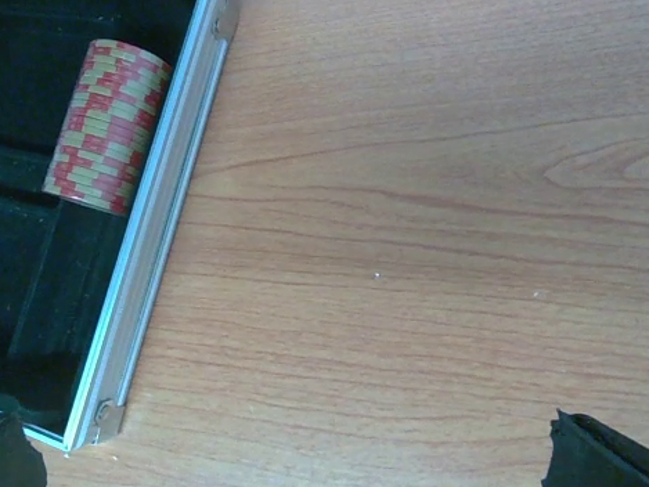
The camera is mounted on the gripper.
depth from camera for the spot at (404, 43)
Tell me briefly. Estimated at 23.5 cm.
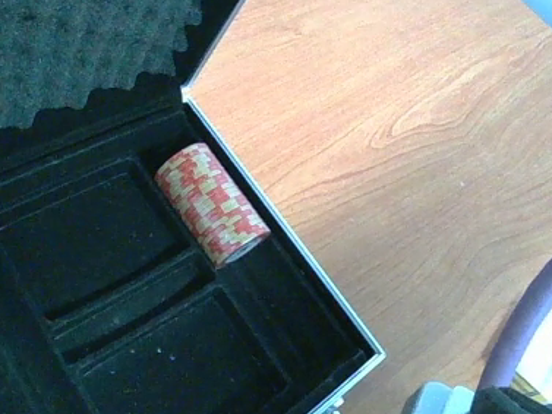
depth from camera for the spot at (90, 331)
Tell me briefly. Estimated at 30.0 cm.
